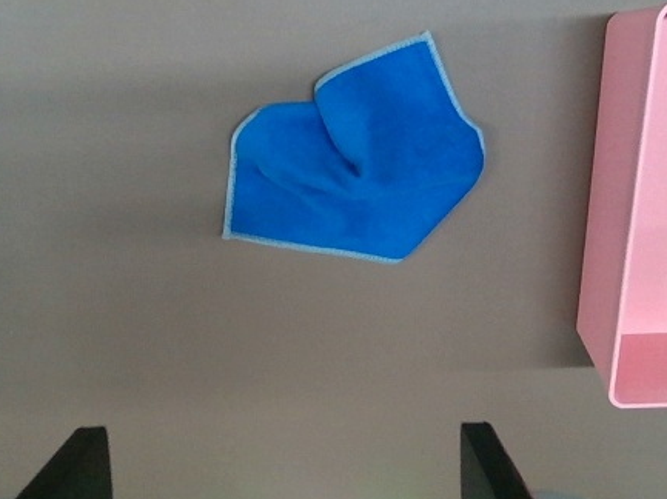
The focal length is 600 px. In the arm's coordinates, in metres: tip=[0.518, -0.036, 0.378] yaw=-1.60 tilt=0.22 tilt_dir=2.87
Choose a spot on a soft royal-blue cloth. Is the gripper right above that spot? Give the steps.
Soft royal-blue cloth: at (351, 171)
Where the gripper would land: (331, 148)
Offset right in the picture ≈ 0.018 m
Offset up in the picture ≈ -0.017 m
Picture right, in the arm's axes = (cos(yaw), sin(yaw)) = (cos(-1.60), sin(-1.60)) = (-0.029, -1.000)
Picture up, in the arm's axes = (-sin(yaw), cos(yaw)) = (1.000, -0.029)
Move = offset right * picture right + offset up * picture up = 0.018 * (-0.029, -1.000) + (-0.017) * (1.000, -0.029) = (-0.018, -0.018) m
Goal = tip + move = (0.518, -0.036) + (-0.018, -0.018) = (0.500, -0.054) m
Length of the move = sqrt((-0.018)^2 + (-0.018)^2) = 0.025 m
Lined up (within 0.02 m)? 0.025 >= 0.02, so no
